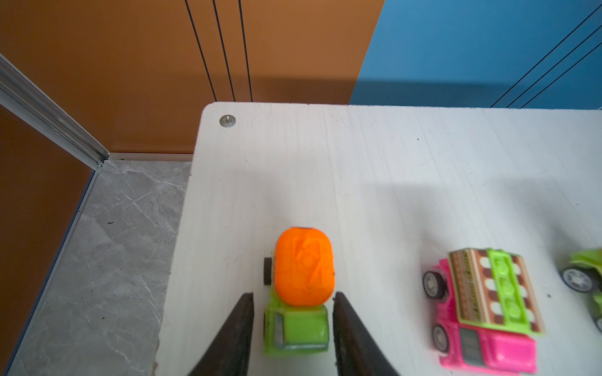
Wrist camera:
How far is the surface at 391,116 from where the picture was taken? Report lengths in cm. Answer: Somewhere near 17.5 cm.
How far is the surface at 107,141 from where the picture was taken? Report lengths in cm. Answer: Somewhere near 53.2 cm.
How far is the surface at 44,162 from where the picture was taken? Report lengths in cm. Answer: Somewhere near 43.5 cm.
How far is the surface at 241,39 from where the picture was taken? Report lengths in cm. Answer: Somewhere near 33.4 cm.
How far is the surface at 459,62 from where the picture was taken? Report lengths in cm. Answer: Somewhere near 37.4 cm.
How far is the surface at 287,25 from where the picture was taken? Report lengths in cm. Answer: Somewhere near 31.7 cm.
